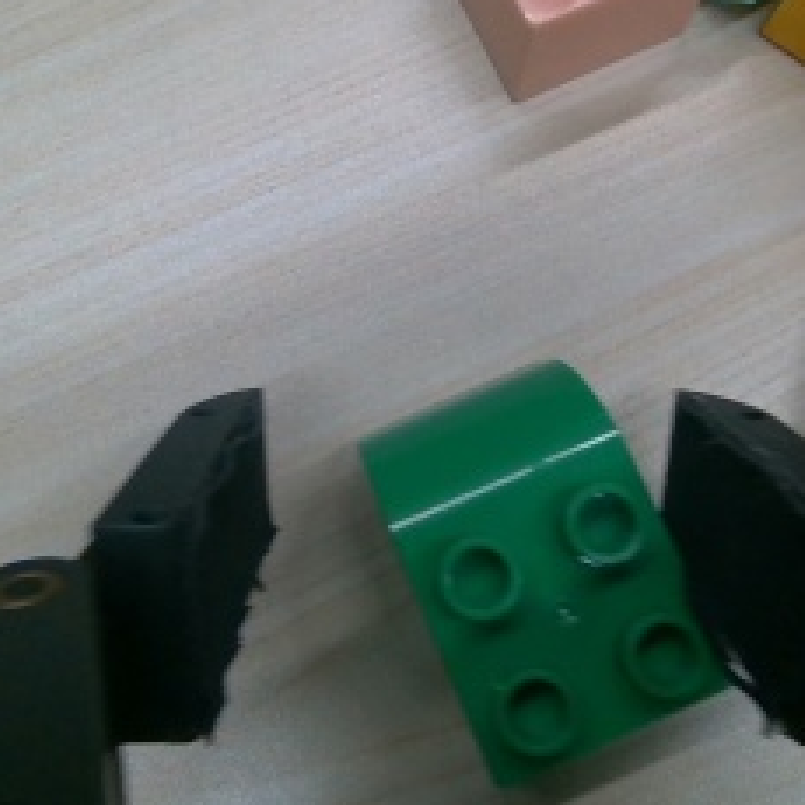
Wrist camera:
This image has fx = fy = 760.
how wide the green brick at (512, 498) is? In millimeters, please.

28

Please tell me how long the green brick at (512, 498) is. In millimeters, please.

44

